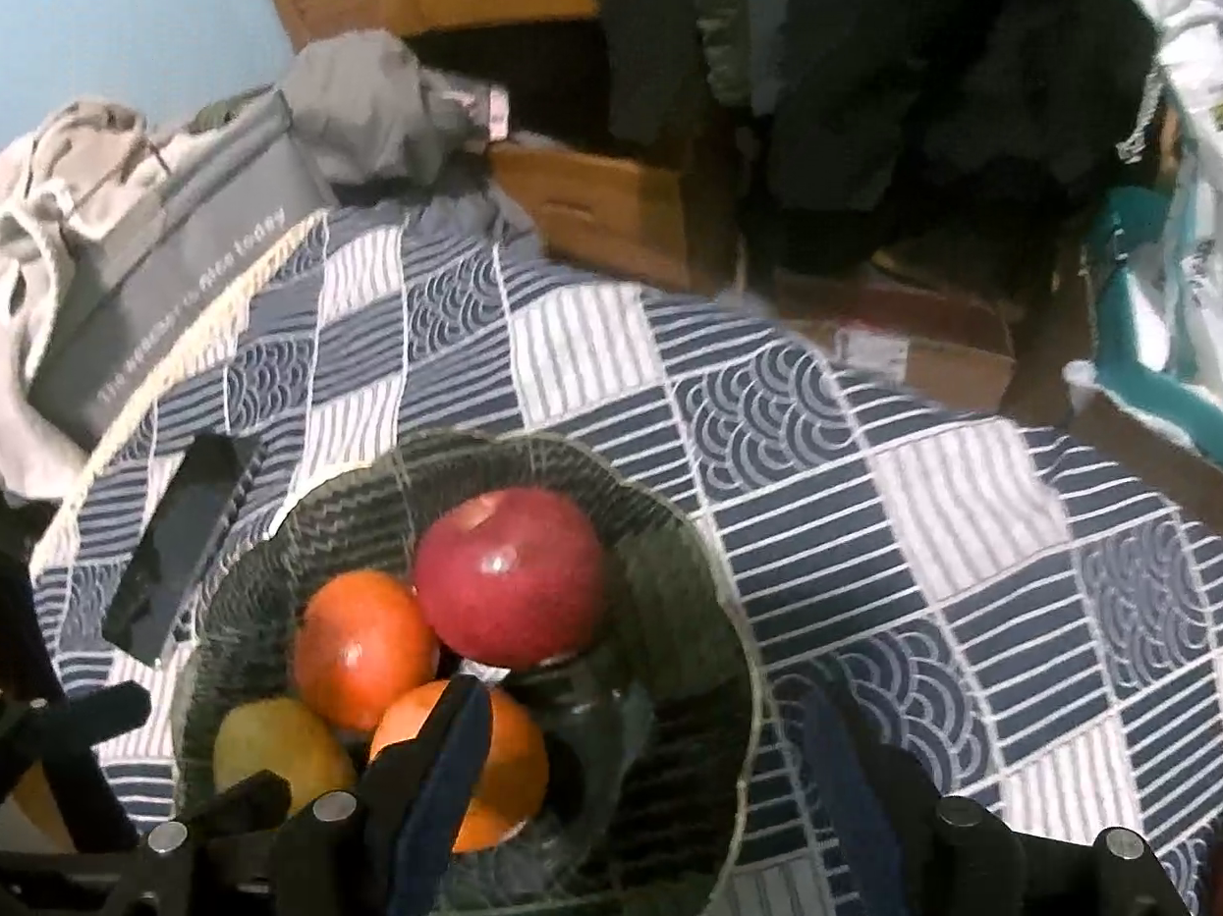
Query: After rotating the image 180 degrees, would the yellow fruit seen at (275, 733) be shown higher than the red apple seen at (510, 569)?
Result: yes
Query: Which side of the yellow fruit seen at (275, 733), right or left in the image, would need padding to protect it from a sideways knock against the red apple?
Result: right
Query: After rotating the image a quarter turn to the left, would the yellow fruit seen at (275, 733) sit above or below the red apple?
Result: below
